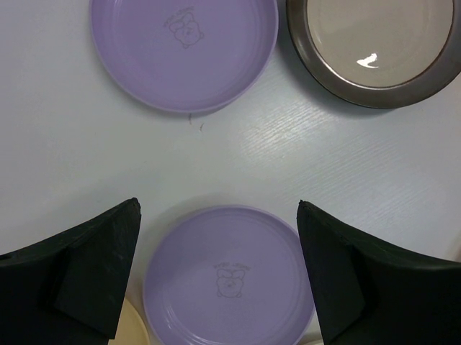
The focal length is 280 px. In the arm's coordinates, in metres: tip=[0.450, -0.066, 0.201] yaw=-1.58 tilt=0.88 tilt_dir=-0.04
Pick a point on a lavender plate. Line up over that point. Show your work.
Lavender plate: pixel (184, 55)
Going straight down, the gripper lands at: (222, 190)
Offset right in the image ≈ -0.041 m
Offset up in the image ≈ 0.155 m
Image right, in the arm's axes = (cos(yaw), sin(yaw)) = (cos(-1.58), sin(-1.58)) = (-0.009, -1.000)
Image up, in the arm's axes = (-sin(yaw), cos(yaw)) = (1.000, -0.009)
Move = offset right × image right + offset up × image up = -0.041 × (-0.009, -1.000) + 0.155 × (1.000, -0.009) = (0.155, 0.040) m
New position = tip + move = (0.450, -0.066) + (0.155, 0.040) = (0.605, -0.026) m
Distance to move = √(0.155² + 0.040²) = 0.160 m
Lined up before moving (within 0.02 m)? 0.160 ≥ 0.02, so no
